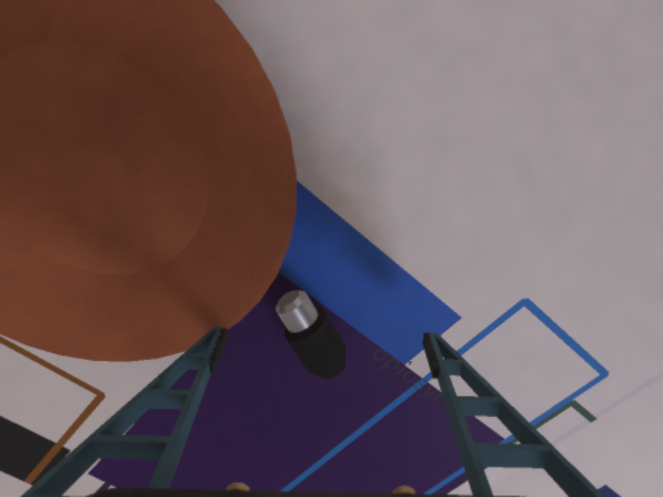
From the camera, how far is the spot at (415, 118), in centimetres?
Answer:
14.3cm
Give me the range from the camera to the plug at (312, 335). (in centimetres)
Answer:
15.9cm
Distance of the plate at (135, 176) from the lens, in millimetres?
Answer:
147mm
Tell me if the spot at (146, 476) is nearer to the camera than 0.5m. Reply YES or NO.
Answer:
YES
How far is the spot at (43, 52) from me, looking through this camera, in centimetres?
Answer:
13.0cm
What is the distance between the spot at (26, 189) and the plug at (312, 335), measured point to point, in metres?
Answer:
0.117m
